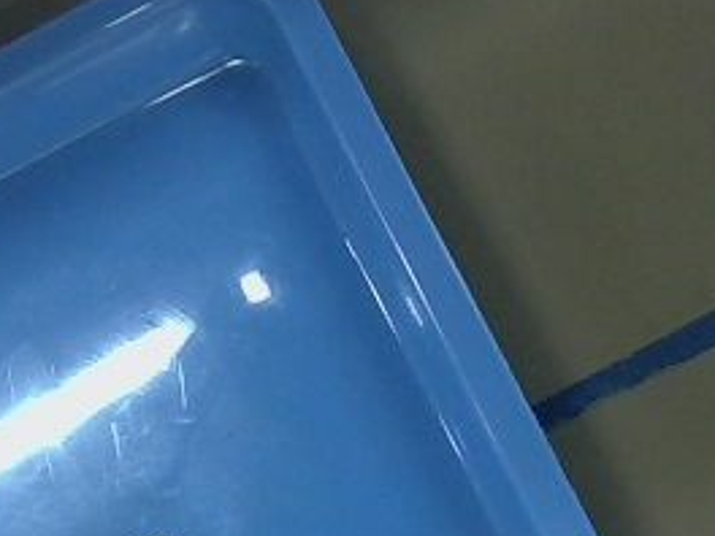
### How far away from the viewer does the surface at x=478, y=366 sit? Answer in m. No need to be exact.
0.36

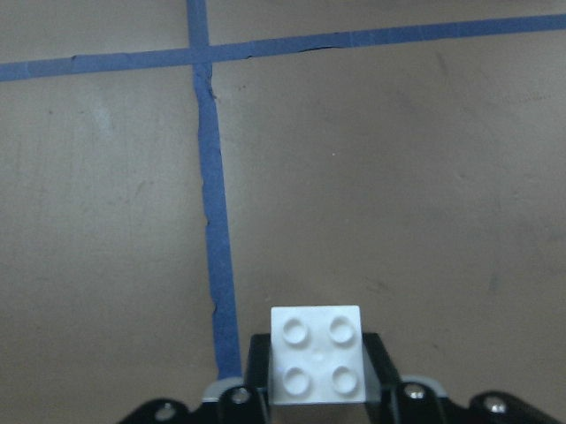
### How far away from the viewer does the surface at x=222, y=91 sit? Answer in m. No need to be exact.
0.20

